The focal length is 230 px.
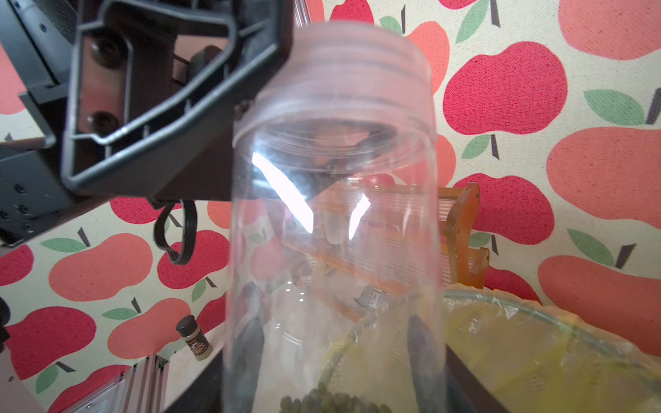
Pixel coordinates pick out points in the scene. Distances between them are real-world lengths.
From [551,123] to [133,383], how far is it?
1.035 metres

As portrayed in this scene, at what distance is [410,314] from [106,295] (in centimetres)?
80.8

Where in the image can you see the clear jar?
(333,233)

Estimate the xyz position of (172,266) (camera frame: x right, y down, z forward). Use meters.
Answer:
(-0.442, 0.173, 0.640)

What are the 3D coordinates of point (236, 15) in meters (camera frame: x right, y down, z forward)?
(-0.020, -0.036, 0.048)

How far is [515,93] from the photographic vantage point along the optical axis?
1.236ft

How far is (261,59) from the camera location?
0.042m

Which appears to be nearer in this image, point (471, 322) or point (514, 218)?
point (471, 322)

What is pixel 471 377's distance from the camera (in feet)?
0.212

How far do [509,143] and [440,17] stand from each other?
248mm

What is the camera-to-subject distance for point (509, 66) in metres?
0.370

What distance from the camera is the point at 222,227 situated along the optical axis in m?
0.688

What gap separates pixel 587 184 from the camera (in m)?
0.349

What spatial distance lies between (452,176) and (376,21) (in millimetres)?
374

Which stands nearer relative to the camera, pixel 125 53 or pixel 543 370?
pixel 125 53

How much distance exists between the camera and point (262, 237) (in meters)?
0.062

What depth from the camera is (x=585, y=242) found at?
0.377 metres

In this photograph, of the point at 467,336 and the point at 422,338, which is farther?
the point at 467,336
